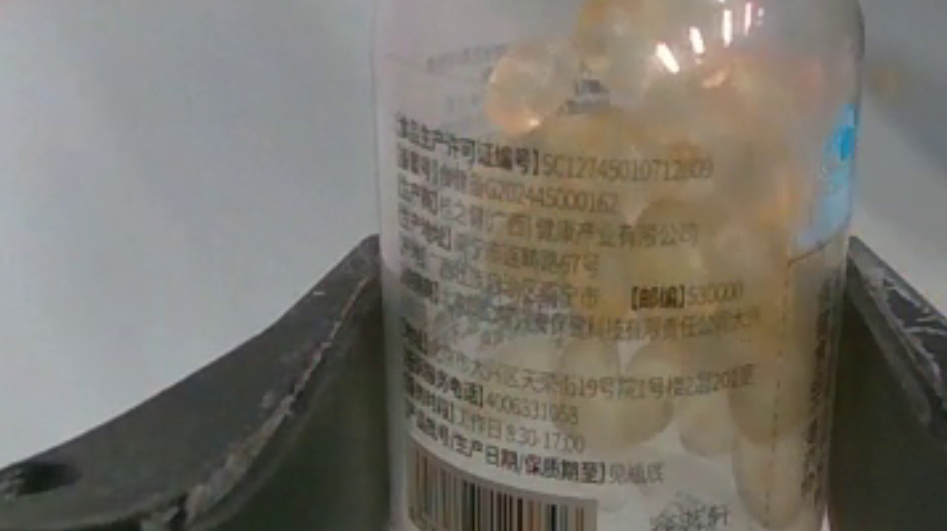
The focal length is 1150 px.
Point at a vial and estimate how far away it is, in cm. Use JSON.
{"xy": [619, 30], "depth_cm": 9.7}
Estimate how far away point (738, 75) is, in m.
0.10
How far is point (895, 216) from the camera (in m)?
0.48
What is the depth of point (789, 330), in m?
0.11
